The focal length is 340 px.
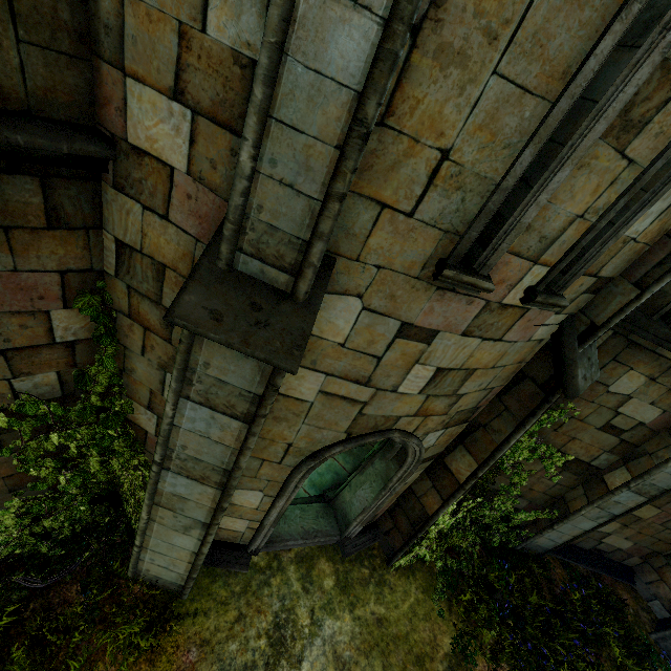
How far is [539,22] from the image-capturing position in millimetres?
1753

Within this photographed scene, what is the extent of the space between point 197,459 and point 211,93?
323 cm

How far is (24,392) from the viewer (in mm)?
3783

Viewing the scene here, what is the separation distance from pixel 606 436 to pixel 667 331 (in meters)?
2.56

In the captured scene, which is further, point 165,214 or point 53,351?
point 53,351

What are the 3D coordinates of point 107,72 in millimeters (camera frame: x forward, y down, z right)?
(2398, -1878, -1630)

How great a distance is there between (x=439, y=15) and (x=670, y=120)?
1.67m

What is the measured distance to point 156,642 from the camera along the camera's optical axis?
16.0ft

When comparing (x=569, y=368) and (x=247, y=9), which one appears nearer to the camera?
(x=247, y=9)

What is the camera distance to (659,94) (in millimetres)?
2014

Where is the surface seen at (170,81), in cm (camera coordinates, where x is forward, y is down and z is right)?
(225, -171, -111)

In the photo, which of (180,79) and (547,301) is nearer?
(180,79)

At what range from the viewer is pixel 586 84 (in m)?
1.93

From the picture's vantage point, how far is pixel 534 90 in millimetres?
1940

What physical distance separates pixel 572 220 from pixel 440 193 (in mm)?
1117

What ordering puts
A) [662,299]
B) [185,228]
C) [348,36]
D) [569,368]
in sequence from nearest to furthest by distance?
[348,36] < [185,228] < [569,368] < [662,299]

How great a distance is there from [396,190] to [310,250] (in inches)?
28.8

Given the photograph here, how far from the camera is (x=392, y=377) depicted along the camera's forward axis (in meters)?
3.55

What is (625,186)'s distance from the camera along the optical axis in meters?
2.45

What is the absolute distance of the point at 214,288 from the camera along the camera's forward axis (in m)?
2.49

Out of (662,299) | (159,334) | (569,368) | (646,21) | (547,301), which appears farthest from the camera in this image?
(662,299)

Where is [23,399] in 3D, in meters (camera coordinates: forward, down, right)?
(3.76, 0.72, -3.49)

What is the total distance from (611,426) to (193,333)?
7.70 meters
